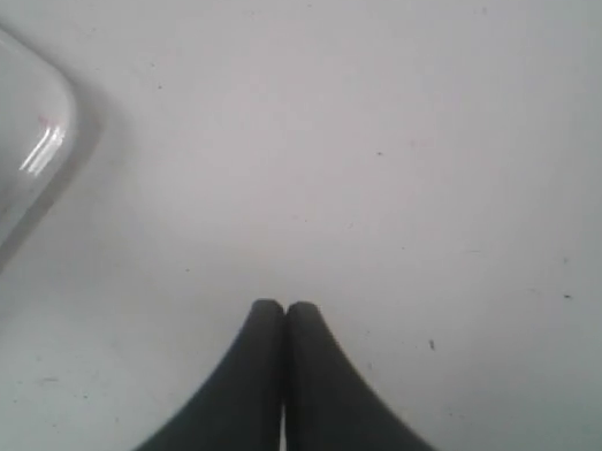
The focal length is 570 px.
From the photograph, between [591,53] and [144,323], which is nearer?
[144,323]

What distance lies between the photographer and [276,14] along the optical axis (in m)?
0.289

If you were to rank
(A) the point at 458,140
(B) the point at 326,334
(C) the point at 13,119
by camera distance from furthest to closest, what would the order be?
(A) the point at 458,140, (C) the point at 13,119, (B) the point at 326,334

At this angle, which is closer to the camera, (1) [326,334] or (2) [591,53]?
(1) [326,334]

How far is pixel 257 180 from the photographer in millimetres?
289

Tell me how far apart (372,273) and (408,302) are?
24 millimetres

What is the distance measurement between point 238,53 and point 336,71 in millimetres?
52

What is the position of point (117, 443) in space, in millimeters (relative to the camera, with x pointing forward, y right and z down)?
(282, -89, 106)

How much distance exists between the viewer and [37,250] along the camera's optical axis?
0.909 ft

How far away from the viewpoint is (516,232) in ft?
0.999

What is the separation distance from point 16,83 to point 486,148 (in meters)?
0.240

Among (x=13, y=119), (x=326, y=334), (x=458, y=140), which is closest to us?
(x=326, y=334)

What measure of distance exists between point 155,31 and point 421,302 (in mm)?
194

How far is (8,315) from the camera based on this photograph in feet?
0.905

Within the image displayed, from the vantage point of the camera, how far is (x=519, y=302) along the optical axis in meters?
0.305

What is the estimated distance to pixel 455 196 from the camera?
0.301 metres

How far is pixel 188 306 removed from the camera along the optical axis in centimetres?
28.6

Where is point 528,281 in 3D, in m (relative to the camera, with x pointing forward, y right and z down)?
(0.306, 0.120, 0.029)

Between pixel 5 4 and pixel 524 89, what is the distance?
269 mm

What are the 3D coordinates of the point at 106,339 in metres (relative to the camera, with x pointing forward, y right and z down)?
(0.281, -0.096, 0.056)

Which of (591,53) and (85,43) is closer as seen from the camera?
(85,43)

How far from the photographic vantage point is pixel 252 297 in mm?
289

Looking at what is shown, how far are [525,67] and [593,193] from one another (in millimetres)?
77
